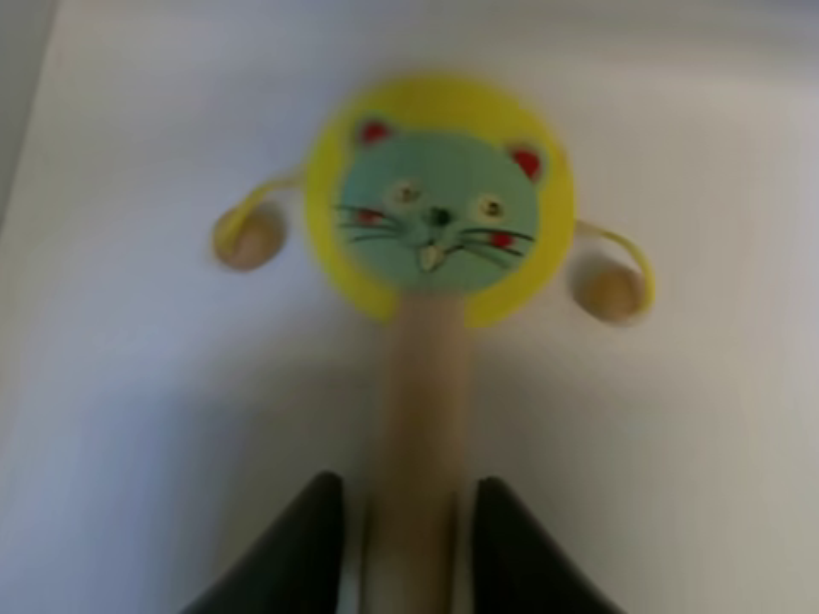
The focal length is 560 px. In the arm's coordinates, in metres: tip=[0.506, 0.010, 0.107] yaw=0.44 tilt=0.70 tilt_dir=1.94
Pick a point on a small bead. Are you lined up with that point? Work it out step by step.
Small bead: at (248, 241)
Where the gripper would land if lowered vertically: (408, 483)
Offset right in the image ≈ -0.031 m
Offset up in the image ≈ 0.044 m
Image right, in the arm's axes = (cos(yaw), sin(yaw)) = (cos(0.44), sin(0.44)) = (0.905, 0.426)
Image up, in the arm's axes = (-sin(yaw), cos(yaw)) = (-0.426, 0.905)
Move = offset right × image right + offset up × image up = -0.031 × (0.905, 0.426) + 0.044 × (-0.426, 0.905) = (-0.047, 0.027) m
Goal = tip + move = (0.506, 0.010) + (-0.047, 0.027) = (0.459, 0.037) m
Distance to move = √((-0.047)² + 0.027²) = 0.054 m
Lined up (within 0.02 m)? 0.054 ≥ 0.02, so no
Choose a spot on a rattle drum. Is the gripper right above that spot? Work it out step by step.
Rattle drum: at (439, 205)
Where the gripper would land if lowered vertically: (408, 483)
Offset right in the image ≈ 0.005 m
Offset up in the image ≈ 0.052 m
Image right, in the arm's axes = (cos(yaw), sin(yaw)) = (cos(0.44), sin(0.44)) = (0.905, 0.426)
Image up, in the arm's axes = (-sin(yaw), cos(yaw)) = (-0.426, 0.905)
Move = offset right × image right + offset up × image up = 0.005 × (0.905, 0.426) + 0.052 × (-0.426, 0.905) = (-0.018, 0.049) m
Goal = tip + move = (0.506, 0.010) + (-0.018, 0.049) = (0.488, 0.059) m
Distance to move = √((-0.018)² + 0.049²) = 0.052 m
Lined up (within 0.02 m)? 0.052 ≥ 0.02, so no
